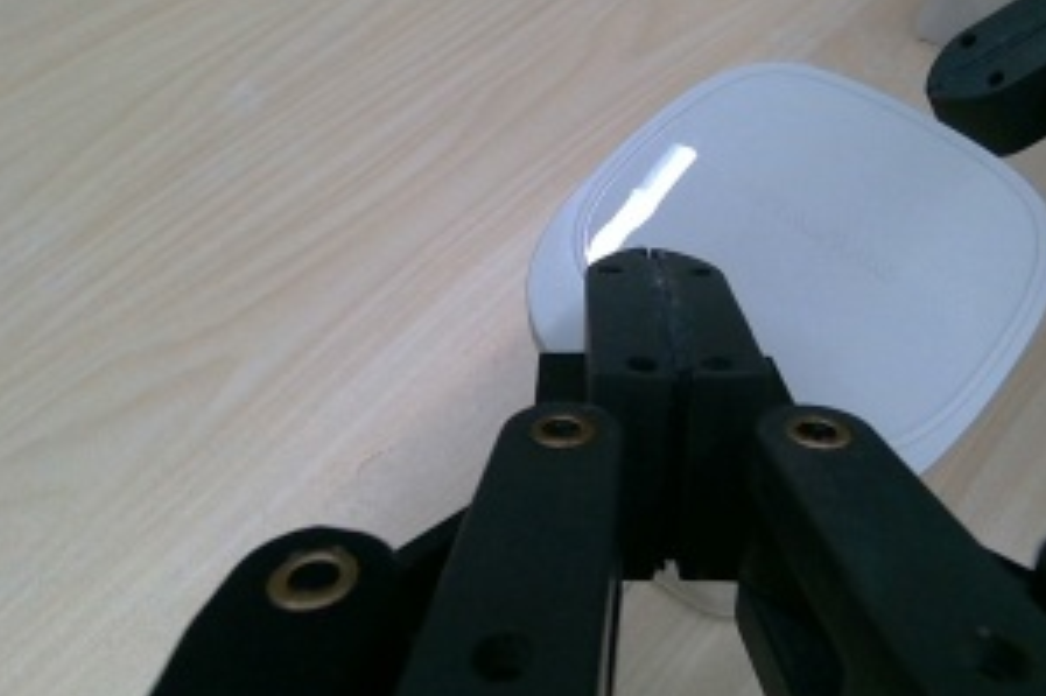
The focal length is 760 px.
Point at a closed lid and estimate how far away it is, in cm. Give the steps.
Pixel: (834, 250)
Opposite edges: (584, 180), (1038, 323)
Apparent size = √((1038 - 584)² + (323 - 180)²) = 476 px
True size ≈ 7.3 cm
Depth = focal length · true size / apparent size = 760 · 7.3 / 476 = 11.7 cm
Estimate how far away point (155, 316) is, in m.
0.25
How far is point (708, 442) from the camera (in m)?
0.08
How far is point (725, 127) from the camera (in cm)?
13.4
